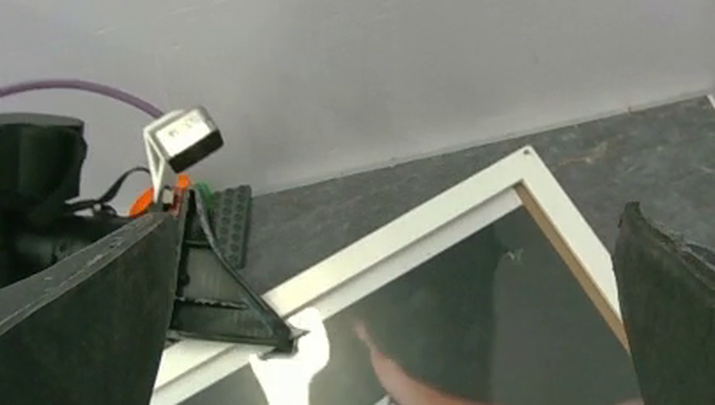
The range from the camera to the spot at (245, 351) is 21.4 in.
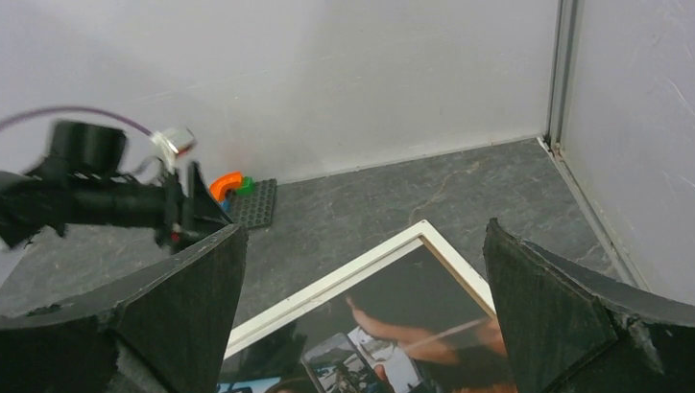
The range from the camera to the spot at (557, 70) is 27.6 in.
